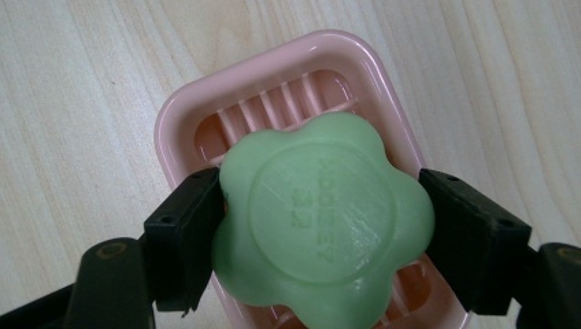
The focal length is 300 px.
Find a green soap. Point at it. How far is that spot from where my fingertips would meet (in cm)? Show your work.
Where the fingertips would meet: pixel (313, 181), depth ~ 11.2 cm
Green soap: pixel (328, 224), depth ~ 6.9 cm
Forward = object depth - fingertip depth = 6.9 - 11.2 = -4.3 cm
Right of the fingertips ~ 0.0 cm
Down from the fingertips ~ 0.7 cm
Total distance = sqrt(forward**2 + right**2 + down**2) = sqrt((-4.3)**2 + 0.0**2 + 0.7**2) = 4.4 cm
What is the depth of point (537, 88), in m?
0.14
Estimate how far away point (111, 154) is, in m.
0.13
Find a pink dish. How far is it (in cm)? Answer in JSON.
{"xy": [319, 76], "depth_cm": 11.2}
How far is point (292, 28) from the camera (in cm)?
13.3
